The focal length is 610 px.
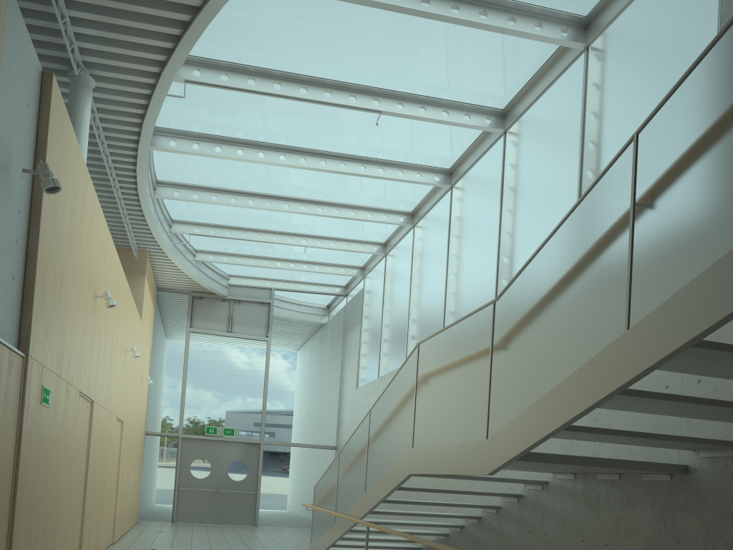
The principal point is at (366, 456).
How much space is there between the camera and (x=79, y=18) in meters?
5.54

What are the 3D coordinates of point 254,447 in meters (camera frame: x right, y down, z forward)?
(-2.83, -0.23, 15.38)

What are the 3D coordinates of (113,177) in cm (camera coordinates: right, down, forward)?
(-359, -397, 863)

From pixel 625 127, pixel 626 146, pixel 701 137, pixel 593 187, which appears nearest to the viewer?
pixel 701 137

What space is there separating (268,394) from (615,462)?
12016 millimetres

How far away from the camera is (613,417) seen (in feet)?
17.6

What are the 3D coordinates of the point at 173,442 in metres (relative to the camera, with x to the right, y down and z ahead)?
(-4.69, -0.35, 14.80)

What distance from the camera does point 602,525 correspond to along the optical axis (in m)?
5.40

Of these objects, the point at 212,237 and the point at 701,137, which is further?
the point at 212,237

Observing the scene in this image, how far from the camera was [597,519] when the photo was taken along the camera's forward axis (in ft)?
18.0

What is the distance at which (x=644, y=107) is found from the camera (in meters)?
5.31

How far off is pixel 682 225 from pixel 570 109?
4.70m

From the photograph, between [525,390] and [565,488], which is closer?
[525,390]

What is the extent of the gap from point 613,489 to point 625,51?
4049 mm

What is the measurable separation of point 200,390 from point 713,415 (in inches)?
511

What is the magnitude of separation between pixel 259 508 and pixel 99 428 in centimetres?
784

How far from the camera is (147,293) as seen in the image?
12420mm

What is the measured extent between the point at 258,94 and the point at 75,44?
200cm

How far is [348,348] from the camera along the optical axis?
1536 centimetres

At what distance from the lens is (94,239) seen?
6.42 m

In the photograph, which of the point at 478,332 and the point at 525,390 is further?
the point at 478,332

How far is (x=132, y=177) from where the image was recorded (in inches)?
343

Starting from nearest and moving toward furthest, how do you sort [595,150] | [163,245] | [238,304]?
[595,150]
[163,245]
[238,304]
